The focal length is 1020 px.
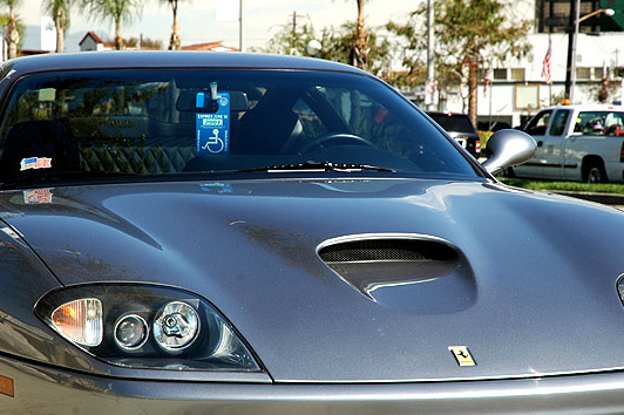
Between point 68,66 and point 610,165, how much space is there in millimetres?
16889

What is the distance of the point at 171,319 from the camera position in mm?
2125

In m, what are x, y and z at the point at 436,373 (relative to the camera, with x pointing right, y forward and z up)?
(0.26, 2.09, -0.34)

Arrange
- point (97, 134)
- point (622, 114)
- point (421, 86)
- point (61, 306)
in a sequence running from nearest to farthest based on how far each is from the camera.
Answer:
point (61, 306) < point (97, 134) < point (622, 114) < point (421, 86)

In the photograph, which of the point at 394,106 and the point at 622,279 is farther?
the point at 394,106

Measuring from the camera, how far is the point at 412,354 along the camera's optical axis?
6.95 feet

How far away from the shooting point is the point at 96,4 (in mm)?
40617

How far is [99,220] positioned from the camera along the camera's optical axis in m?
2.47

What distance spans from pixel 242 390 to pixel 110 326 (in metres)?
0.31

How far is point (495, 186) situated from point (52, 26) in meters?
28.3

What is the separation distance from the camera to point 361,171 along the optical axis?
327cm

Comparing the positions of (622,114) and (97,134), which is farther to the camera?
(622,114)

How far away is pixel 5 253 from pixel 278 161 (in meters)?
1.11

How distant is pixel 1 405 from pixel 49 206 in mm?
607

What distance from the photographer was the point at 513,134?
3872 millimetres

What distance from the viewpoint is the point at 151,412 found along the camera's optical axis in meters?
1.98

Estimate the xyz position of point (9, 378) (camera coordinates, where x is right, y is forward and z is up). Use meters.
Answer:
(-0.65, 2.18, -0.36)

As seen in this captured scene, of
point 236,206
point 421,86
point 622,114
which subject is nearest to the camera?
point 236,206

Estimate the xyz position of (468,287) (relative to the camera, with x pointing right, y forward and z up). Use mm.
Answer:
(356, 2324, -183)

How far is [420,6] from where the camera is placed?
48.1 metres

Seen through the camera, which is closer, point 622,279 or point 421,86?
point 622,279

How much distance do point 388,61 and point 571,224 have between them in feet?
194

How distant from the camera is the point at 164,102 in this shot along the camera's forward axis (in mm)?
3563
